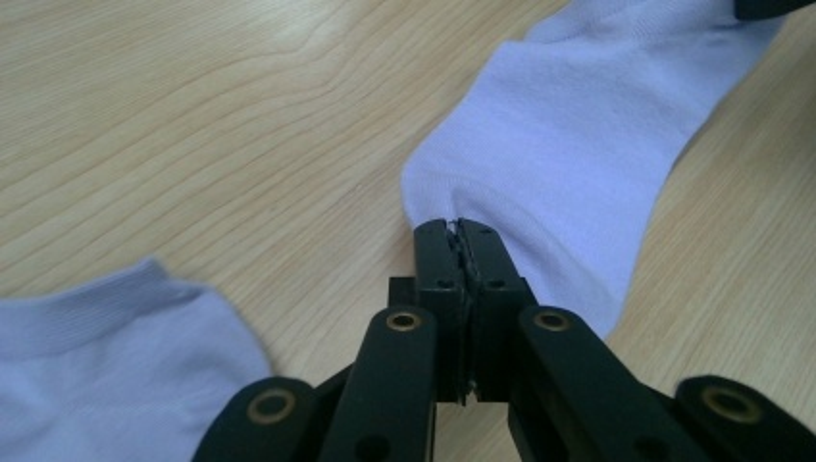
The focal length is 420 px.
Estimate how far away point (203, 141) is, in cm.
16.1
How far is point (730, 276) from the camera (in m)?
0.15
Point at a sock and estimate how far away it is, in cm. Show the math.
Location: (545, 160)
Opposite edges: (487, 65), (670, 167)
Span in pixels = sqrt((670 - 487)**2 + (167 - 65)**2) = 210 px
Physical span ~ 8.6 cm
Distance from the camera = focal length * physical span / span in pixels = 420 * 8.6 / 210 = 17.2 cm
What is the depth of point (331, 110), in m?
0.17
